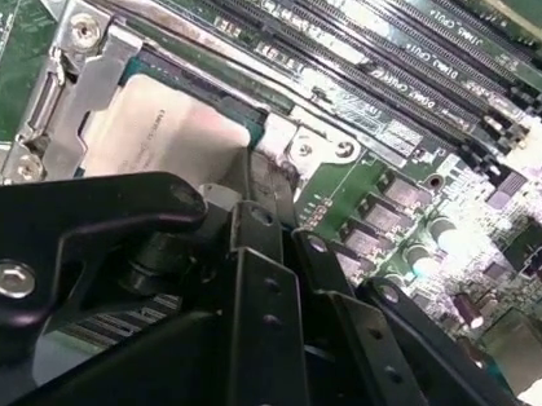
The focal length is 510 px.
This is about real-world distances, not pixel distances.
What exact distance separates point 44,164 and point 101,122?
2.3cm

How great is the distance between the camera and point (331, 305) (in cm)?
10.2

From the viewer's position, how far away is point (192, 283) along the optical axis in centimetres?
11.3

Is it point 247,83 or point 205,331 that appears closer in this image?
point 205,331

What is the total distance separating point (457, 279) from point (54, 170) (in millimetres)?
142

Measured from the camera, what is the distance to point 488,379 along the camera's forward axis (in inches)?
4.27

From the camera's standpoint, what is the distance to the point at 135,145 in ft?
0.48

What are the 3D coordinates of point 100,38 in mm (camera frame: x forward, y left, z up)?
(134, 46, 44)

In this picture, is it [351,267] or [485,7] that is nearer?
[485,7]

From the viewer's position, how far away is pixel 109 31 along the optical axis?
0.13m

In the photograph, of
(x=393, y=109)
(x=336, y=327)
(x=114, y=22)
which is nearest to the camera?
(x=336, y=327)

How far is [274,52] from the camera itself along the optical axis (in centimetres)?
14.4

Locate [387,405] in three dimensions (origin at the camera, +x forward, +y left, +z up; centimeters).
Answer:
(7.8, -1.7, -3.0)

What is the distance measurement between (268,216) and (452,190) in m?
0.07

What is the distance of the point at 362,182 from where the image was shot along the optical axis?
0.17 metres

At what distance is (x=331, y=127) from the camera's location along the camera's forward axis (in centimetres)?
15.6

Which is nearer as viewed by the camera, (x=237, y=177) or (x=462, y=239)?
(x=237, y=177)

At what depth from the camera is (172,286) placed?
0.11 m

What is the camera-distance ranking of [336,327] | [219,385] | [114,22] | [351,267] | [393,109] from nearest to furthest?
[219,385], [336,327], [114,22], [393,109], [351,267]

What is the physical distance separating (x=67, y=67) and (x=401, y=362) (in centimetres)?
11.5

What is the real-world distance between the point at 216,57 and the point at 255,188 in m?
0.04

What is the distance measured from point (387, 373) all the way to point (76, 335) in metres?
0.14

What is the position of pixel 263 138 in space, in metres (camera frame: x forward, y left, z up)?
(0.151, 0.002, 0.019)
